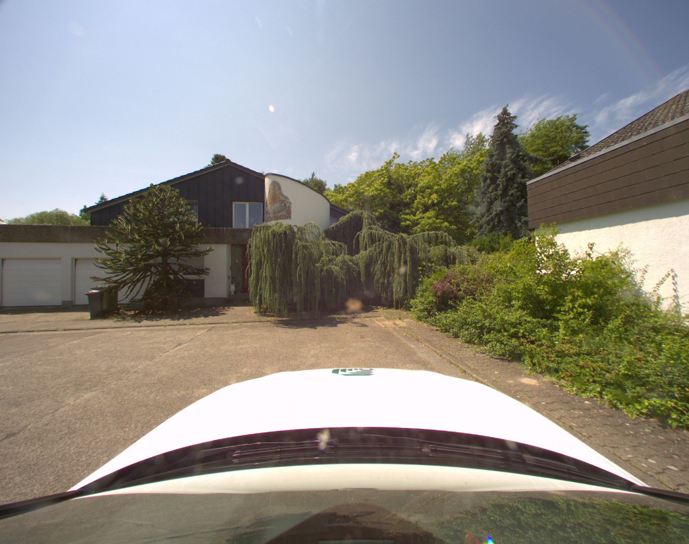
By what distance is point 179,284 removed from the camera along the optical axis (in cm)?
1049

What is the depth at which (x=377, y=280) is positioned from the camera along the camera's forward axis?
10.7 m

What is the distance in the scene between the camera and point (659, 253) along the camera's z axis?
512cm

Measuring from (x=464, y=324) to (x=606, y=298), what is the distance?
8.36 ft

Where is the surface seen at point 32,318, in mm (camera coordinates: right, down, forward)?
(-11800, 1773, 9585)

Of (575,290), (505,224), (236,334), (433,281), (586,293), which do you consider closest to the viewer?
(575,290)

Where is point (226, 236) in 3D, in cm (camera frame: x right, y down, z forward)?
(-581, -158, 1223)

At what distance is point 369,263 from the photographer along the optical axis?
11.1 metres

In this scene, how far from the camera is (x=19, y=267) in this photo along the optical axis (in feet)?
37.1

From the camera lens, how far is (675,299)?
4898 mm

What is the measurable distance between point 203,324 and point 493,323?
26.1 feet

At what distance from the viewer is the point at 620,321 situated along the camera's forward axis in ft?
15.0

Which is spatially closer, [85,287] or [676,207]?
[676,207]

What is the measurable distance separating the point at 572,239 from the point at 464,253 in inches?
128

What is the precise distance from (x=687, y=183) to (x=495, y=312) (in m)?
3.93

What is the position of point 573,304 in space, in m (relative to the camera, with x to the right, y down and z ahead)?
(3.80, 0.57, 4.37)

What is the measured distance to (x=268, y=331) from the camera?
693 centimetres

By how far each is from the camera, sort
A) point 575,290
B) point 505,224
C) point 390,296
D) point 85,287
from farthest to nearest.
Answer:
point 505,224, point 85,287, point 390,296, point 575,290

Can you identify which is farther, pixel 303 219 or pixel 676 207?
pixel 303 219

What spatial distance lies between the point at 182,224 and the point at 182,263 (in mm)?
1995

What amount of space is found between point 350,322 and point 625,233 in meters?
6.88

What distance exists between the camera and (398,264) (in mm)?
9933

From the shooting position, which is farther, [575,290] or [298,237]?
[298,237]
